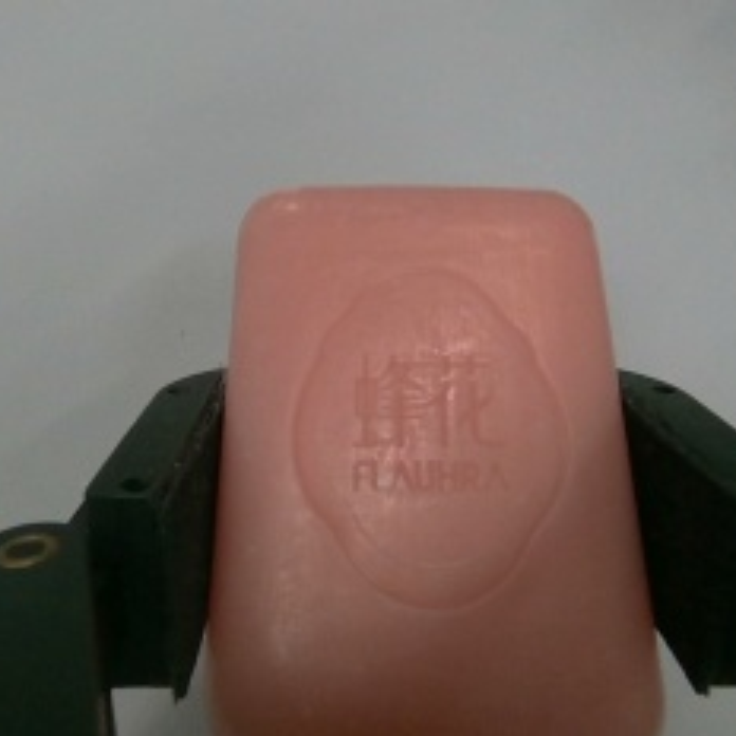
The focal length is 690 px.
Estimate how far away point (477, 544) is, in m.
0.07
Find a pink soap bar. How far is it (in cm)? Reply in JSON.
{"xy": [429, 620], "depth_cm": 6.9}
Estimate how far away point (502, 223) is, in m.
0.08
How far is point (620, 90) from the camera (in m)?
0.16
